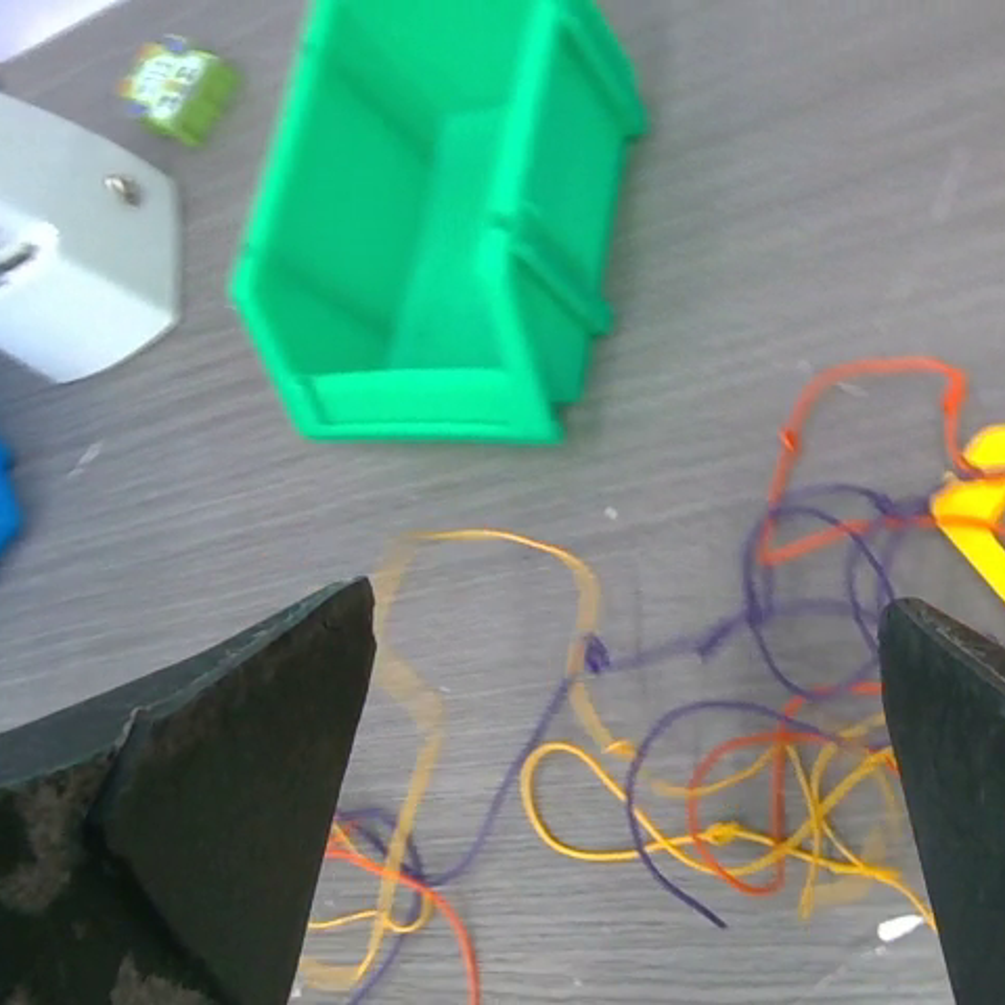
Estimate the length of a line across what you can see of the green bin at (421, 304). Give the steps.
Physical size: about 13.5 cm
Edge pixels: (251, 215), (611, 223)
Apparent size = sqrt((611 - 251)^2 + (223 - 215)^2) = 360 px
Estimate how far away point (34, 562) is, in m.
0.464
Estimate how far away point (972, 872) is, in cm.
10.7
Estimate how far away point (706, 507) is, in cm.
32.0
